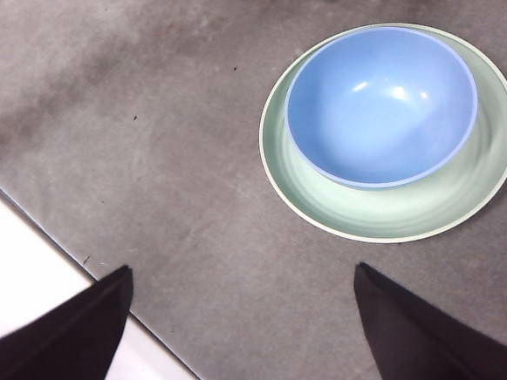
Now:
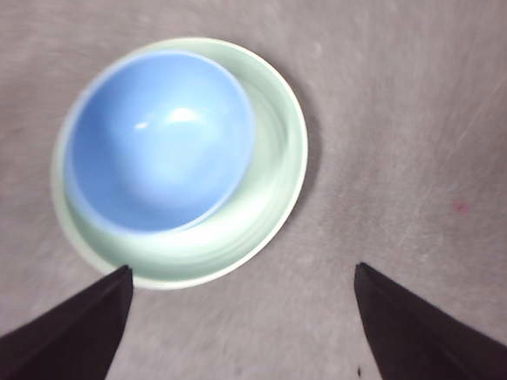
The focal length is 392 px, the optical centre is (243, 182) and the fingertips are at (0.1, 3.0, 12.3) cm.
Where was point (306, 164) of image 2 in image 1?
out of view
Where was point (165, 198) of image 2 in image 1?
[350, 159]
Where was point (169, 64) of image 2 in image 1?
[404, 42]
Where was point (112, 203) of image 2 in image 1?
[307, 144]
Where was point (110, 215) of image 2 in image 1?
[304, 150]
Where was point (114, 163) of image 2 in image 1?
[316, 114]
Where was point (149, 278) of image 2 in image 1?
[313, 218]
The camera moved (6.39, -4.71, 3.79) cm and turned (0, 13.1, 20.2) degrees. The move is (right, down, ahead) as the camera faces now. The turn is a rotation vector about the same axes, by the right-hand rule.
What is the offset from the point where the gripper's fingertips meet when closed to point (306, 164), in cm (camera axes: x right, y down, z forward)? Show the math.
In image 1: out of view, so can't triangulate
Depth ≈ 30.9 cm
Right of the camera = (x - centre x) × depth / focal length = (306 - 243) × 30.9 / 392 = 5.0 cm
Down from the camera = (y - centre y) × depth / focal length = (164 - 182) × 30.9 / 392 = -1.4 cm
Offset = (right, down, depth) - fingertips = (5.0, -1.4, 30.9) - (0.1, 3.0, 12.3) = (4.9, -4.4, 18.6) cm
Between the fingers? no
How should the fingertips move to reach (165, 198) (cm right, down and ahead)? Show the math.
In image 1: (350, 159)
Lens distortion: small
With the camera's turn undone = (350, 159) rotated by (0, -13.1, -20.2) degrees = (246, 141)
Parallax in x = 246 - 165 = 81 px
Pixels from centre = 246 - 243 = 3 px
Depth = (focal length × move right - pixels from centre × move ahead) / parallax = (392 × 6.39 - 3 × 3.79) / 81 = (2504.88 - 11.37) / 81 = 2493.51 / 81 = 30.8 cm
Right of the camera = (x - centre x) × depth / focal length = (165 - 243) × 30.8 / 392 = -6.1 cm
Down from the camera = (y - centre y) × depth / focal length = (198 - 182) × 30.8 / 392 = 1.3 cm
Offset = (right, down, depth) - fingertips = (-6.1, 1.3, 30.8) - (0.1, 3.0, 12.3) = (-6.2, -1.7, 18.5) cm
Between the fingers? no
